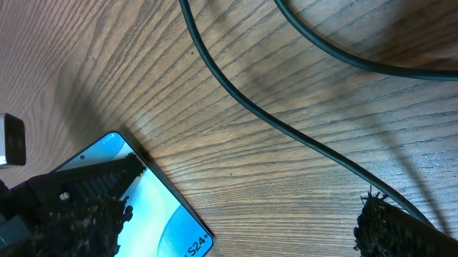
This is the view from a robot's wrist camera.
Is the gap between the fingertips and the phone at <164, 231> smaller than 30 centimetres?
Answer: Yes
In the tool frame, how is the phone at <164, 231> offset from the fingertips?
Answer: Left 7.8 centimetres, down 13.2 centimetres and forward 10.3 centimetres
